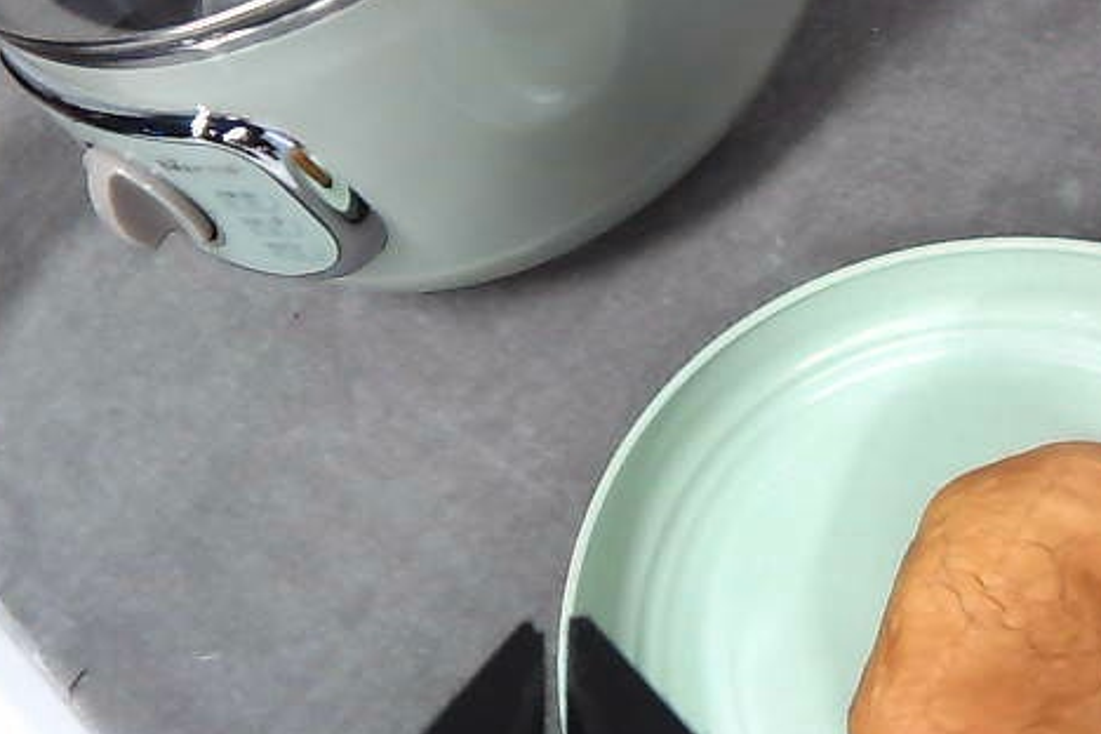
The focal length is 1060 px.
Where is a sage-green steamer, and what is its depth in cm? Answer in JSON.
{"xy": [464, 102], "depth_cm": 25.4}
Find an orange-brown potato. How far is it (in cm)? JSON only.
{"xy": [1024, 648], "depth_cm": 20.1}
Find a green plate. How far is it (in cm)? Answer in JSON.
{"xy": [768, 452], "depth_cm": 28.5}
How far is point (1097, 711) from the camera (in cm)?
19.7
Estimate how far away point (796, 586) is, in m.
0.274
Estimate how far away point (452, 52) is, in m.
0.241
